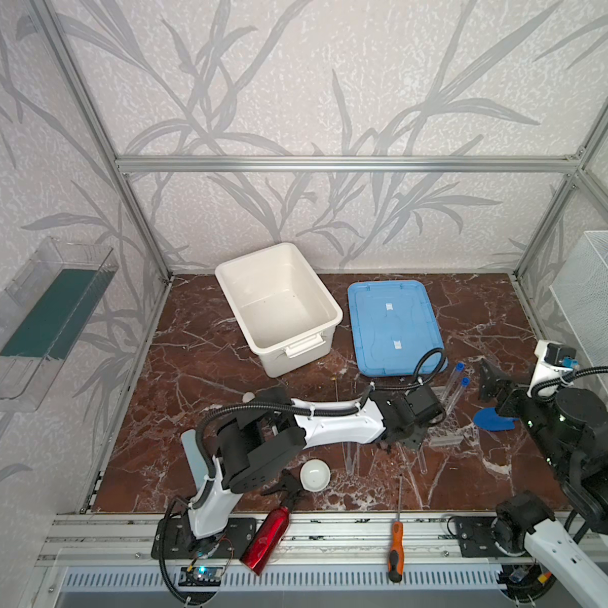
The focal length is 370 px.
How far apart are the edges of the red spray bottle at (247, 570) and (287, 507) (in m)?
0.124
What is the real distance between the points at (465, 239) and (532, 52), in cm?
51.6
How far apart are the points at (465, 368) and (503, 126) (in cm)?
62.2
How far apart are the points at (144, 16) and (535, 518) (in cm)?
119.6
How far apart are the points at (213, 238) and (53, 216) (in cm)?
44.8
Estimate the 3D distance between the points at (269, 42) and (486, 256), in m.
0.892
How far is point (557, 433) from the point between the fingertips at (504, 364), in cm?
20.0
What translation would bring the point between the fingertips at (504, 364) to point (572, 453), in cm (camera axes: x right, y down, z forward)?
-0.7, 8.4, -20.2
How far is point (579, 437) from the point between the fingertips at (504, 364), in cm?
22.1
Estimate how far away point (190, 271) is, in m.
1.263
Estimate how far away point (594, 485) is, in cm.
46.7
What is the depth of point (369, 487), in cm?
81.7
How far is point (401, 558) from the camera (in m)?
0.710
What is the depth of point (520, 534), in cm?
64.9
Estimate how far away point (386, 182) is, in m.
1.035
